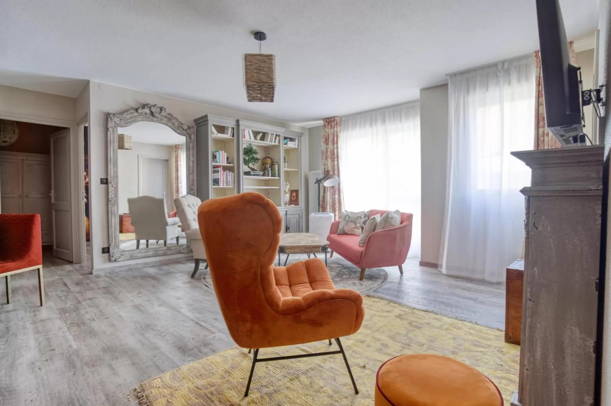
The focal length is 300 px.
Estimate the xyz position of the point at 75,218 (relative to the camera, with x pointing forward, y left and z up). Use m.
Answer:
(4.59, 3.52, -0.23)

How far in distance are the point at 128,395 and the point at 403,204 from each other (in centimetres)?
432

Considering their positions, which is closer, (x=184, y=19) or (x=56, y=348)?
(x=56, y=348)

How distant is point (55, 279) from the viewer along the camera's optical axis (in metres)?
3.70

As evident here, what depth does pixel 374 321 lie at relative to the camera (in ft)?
7.71

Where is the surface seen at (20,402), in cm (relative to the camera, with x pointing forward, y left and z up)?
(147, 140, -98)

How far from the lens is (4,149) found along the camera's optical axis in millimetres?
5418

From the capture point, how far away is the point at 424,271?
3957mm

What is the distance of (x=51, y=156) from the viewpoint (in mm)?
5066

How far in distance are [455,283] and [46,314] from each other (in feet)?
13.2

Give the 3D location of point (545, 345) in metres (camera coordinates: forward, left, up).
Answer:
(1.05, -0.84, -0.50)

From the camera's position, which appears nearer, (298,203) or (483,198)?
(483,198)

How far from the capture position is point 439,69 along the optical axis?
3562 millimetres

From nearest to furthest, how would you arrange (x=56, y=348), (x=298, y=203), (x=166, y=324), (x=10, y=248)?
1. (x=56, y=348)
2. (x=166, y=324)
3. (x=10, y=248)
4. (x=298, y=203)

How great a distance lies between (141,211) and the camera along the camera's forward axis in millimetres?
4402

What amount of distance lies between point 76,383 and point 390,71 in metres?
3.94

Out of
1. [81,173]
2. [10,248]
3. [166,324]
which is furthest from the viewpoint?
[81,173]

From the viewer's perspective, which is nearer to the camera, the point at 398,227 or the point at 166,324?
the point at 166,324

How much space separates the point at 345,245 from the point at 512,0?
2.79 metres

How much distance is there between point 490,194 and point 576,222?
9.30 ft

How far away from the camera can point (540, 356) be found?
1.06 m

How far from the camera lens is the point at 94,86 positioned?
389 cm

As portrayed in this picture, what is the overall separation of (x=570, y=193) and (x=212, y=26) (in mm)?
2762
